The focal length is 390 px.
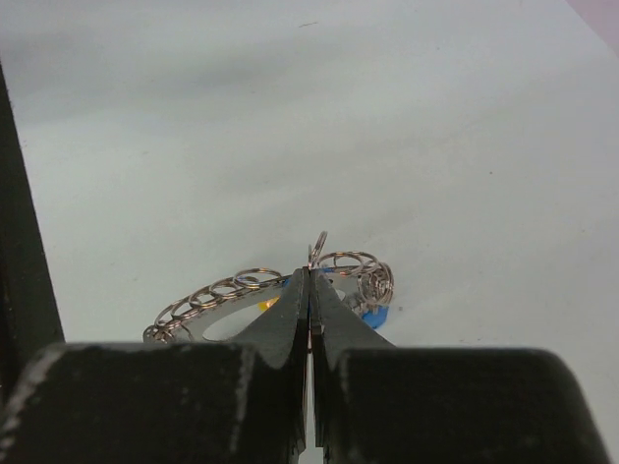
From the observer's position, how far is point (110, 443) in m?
0.030

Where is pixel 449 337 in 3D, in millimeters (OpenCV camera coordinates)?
(117, 88, 318)

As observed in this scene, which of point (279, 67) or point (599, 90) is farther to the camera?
point (599, 90)

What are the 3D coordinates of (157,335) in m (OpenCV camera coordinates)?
(-0.114, 0.078, 0.288)

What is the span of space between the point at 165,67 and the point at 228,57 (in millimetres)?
65

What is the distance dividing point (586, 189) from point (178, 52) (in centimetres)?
45.5

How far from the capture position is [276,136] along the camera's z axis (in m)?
0.375

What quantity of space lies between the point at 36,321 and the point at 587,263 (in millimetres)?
481

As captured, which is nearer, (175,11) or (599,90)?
(175,11)

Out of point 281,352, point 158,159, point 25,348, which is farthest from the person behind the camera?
point 158,159

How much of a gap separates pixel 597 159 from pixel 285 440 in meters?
0.498

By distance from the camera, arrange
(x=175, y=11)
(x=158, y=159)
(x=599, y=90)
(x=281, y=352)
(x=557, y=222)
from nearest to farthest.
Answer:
(x=281, y=352)
(x=158, y=159)
(x=557, y=222)
(x=175, y=11)
(x=599, y=90)

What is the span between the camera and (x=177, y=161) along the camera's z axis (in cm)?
34.9

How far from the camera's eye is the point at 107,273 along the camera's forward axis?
0.302m

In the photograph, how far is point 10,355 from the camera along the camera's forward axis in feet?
0.897

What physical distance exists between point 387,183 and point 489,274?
0.413 feet

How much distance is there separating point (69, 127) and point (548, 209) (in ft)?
1.540

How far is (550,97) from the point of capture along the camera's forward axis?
1.486 feet

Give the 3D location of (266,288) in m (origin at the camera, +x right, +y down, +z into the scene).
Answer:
(-0.034, 0.046, 0.310)

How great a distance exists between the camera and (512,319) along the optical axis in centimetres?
33.2

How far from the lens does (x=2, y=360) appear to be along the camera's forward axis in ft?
0.882

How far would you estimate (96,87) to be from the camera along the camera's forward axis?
0.370m

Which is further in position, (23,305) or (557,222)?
(557,222)
